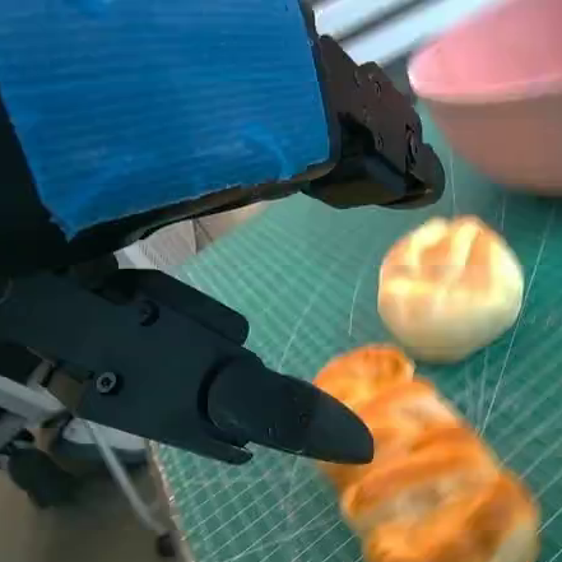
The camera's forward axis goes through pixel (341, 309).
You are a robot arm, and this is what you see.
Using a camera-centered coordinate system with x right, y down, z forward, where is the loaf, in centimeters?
2.8, 6.3, 16.5
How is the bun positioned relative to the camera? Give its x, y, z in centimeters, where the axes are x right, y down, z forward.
5.4, -1.1, 24.6
